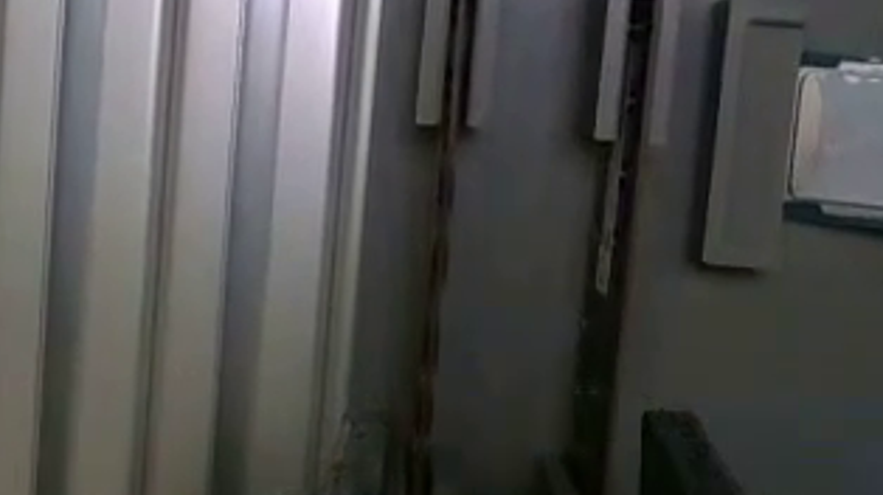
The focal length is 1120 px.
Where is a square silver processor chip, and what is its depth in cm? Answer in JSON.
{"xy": [873, 125], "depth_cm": 23.9}
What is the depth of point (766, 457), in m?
0.253
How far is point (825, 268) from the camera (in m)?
0.250
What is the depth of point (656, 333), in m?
0.250
